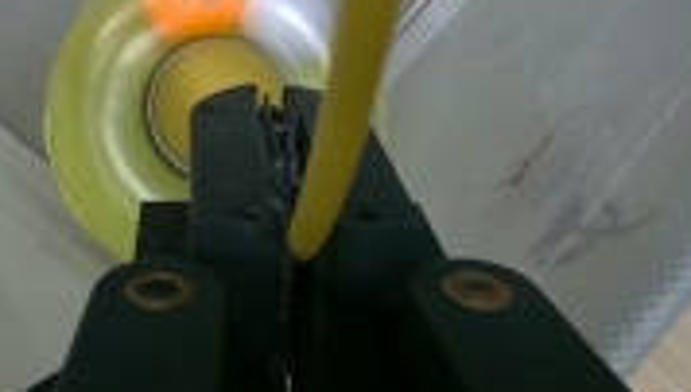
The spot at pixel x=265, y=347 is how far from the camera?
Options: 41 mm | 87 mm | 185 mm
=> 87 mm
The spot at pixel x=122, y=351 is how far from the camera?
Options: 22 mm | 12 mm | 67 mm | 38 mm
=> 67 mm
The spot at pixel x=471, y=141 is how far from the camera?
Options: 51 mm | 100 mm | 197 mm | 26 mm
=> 197 mm
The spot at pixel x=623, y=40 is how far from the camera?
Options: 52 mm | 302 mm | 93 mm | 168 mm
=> 168 mm
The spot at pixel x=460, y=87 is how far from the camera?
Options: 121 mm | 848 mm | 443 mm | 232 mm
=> 232 mm
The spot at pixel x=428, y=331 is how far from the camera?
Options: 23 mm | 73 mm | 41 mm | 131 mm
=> 73 mm
